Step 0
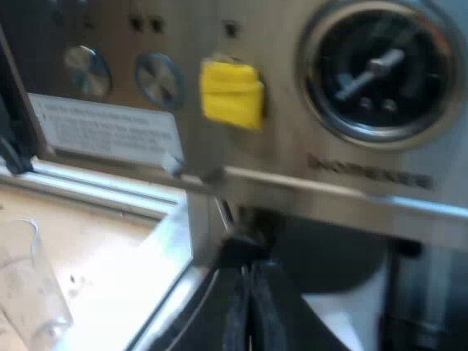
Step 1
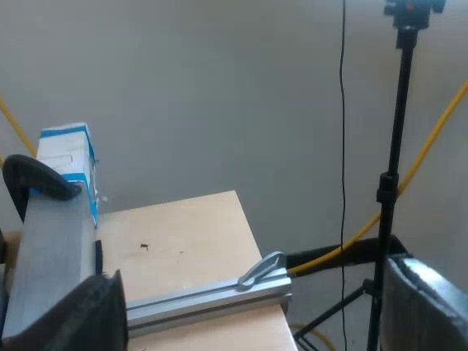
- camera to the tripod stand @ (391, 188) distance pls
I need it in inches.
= 37.2
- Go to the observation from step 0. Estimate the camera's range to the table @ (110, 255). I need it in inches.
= 20.3
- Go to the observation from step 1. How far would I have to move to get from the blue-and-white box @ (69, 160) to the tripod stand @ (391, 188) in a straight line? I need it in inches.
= 22.7
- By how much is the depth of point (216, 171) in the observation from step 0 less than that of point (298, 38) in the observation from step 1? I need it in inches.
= 41.8
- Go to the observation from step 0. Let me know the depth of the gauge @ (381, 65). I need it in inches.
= 5.8
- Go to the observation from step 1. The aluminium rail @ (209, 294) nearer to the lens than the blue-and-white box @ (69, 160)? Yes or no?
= Yes
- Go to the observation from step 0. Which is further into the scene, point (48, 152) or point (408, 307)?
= point (408, 307)
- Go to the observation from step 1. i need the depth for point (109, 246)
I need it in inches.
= 29.1
